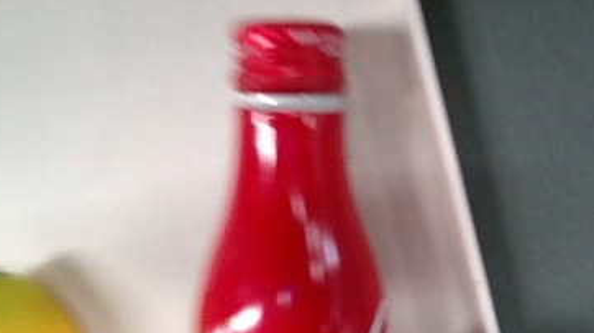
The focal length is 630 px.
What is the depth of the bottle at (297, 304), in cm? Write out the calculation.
True span ~ 4.5 cm
Endpoints: (202, 304), (383, 304)
Span in the image = 383 - 202 = 181 px
Depth = focal length * true span / span in the image = 630 * 4.5 / 181 = 15.7 cm
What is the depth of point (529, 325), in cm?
17.8
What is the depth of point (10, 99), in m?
0.213
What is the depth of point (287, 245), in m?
0.149
